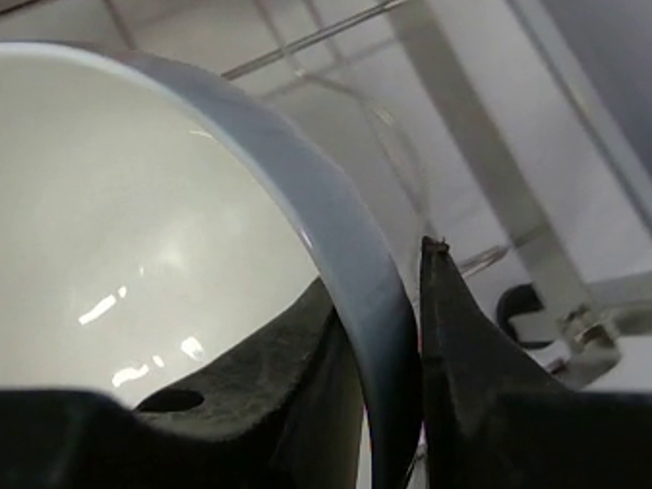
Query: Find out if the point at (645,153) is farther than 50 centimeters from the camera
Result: no
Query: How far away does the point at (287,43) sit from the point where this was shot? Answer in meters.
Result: approx. 0.270 meters
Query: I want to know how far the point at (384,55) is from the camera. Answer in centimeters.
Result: approx. 27.2 centimeters
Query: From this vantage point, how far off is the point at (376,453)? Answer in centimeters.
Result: approx. 11.4 centimeters
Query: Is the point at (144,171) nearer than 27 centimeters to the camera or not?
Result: yes
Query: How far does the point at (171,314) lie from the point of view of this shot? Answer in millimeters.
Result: approx. 183 millimeters
